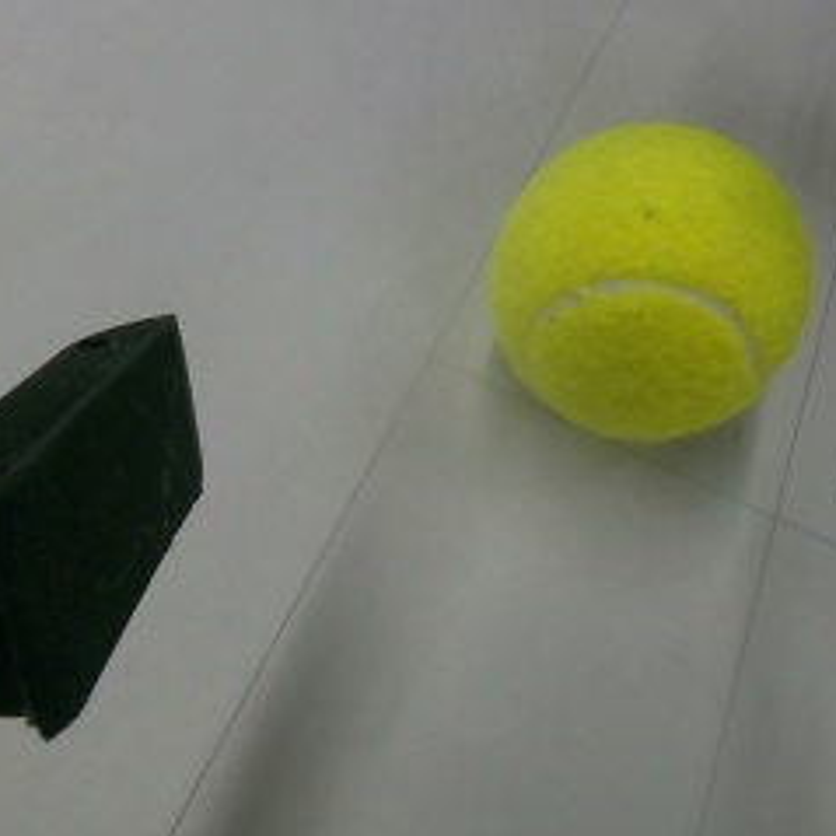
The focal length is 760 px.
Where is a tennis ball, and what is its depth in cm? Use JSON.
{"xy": [652, 243], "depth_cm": 13.5}
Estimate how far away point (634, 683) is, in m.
0.16
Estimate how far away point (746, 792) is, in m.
0.15
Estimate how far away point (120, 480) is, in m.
0.08
